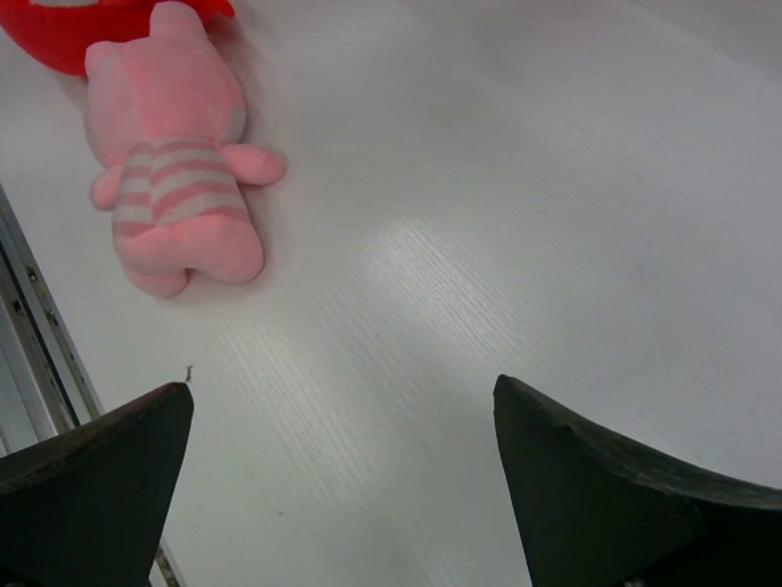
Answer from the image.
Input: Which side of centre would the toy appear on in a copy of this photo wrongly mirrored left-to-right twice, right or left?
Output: left
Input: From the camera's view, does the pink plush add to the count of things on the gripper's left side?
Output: yes
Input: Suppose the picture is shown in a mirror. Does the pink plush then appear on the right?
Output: yes
